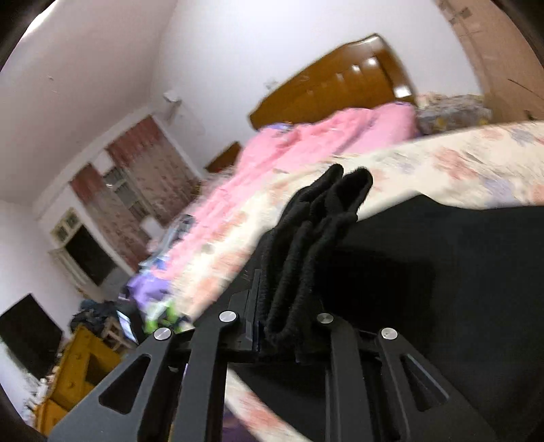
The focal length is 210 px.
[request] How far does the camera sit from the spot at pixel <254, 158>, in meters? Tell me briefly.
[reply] Estimated at 1.68 meters.
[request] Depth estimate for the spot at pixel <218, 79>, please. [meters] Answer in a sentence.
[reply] That's 2.18 meters.
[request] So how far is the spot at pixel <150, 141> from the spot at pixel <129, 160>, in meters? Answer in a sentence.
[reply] My estimate is 0.63 meters.
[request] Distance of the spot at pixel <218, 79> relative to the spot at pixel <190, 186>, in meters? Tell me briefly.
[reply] About 2.54 meters, straight-line.
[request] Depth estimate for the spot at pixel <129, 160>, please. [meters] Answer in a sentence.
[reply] It's about 3.38 meters away.
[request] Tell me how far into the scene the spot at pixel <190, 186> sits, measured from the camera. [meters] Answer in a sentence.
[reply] It's about 4.22 meters away.
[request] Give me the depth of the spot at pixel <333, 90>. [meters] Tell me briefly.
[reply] Close to 1.42 meters.
